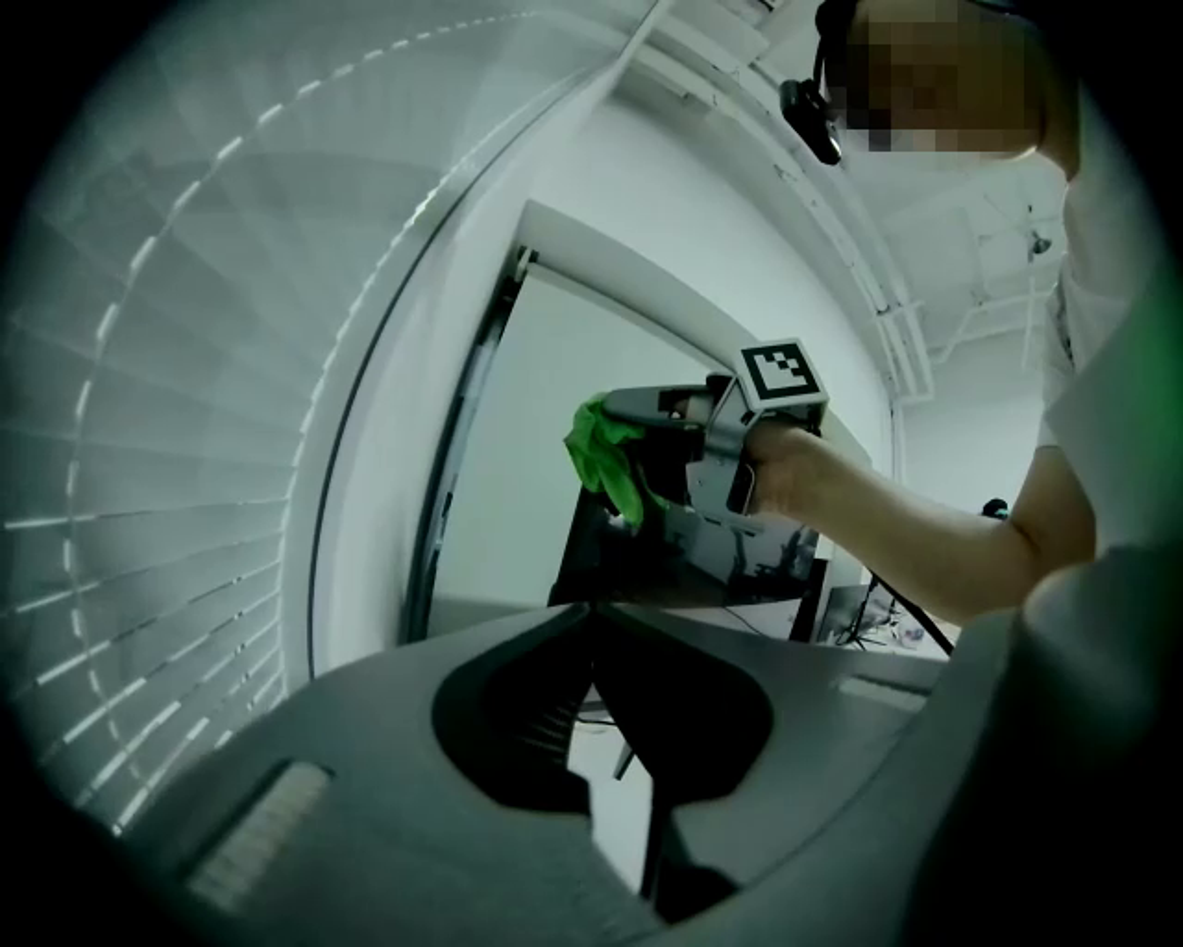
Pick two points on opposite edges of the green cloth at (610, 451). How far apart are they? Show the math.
Real size: about 14.0 cm
Edge pixels: (590, 400), (640, 524)
Apparent size = sqrt((640 - 590)^2 + (524 - 400)^2) = 134 px
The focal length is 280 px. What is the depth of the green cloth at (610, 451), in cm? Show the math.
Distance = focal length * real size / apparent size = 280 * 14.0 / 134 = 29.3 cm
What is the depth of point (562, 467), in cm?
65.7
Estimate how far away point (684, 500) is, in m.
0.26
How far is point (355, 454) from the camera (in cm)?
19.6
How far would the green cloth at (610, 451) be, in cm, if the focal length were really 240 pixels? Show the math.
Distance = focal length * real size / apparent size = 240 * 14.0 / 134 = 25.1 cm
